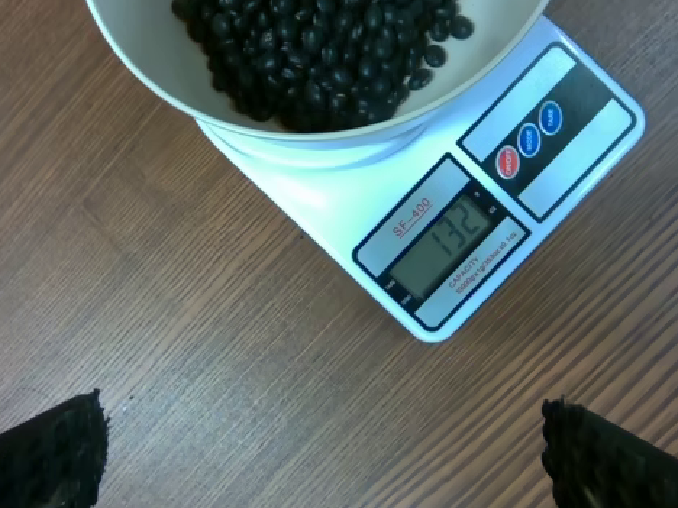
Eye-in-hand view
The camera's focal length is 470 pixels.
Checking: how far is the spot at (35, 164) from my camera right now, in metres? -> about 0.267 metres
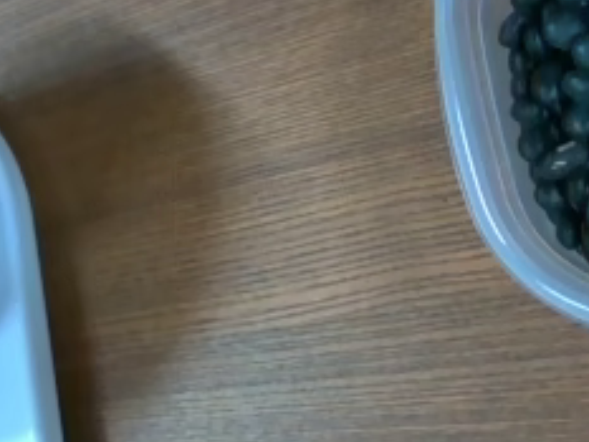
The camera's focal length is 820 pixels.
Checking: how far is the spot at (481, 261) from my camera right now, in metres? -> about 0.256 metres
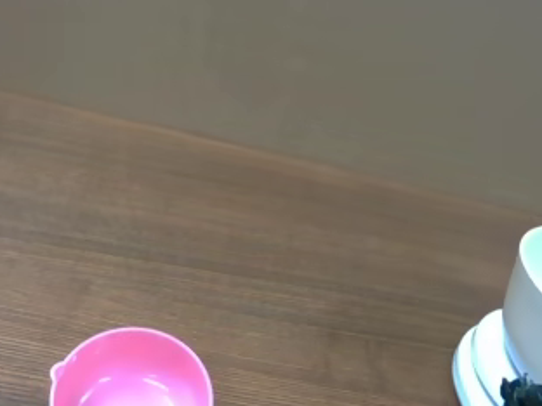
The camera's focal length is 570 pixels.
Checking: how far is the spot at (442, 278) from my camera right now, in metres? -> about 0.491 metres
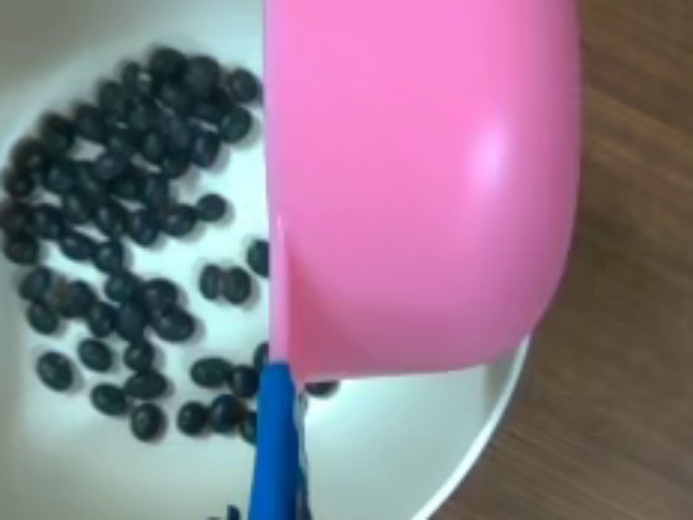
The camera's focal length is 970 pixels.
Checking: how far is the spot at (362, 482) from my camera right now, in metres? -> about 0.239 metres
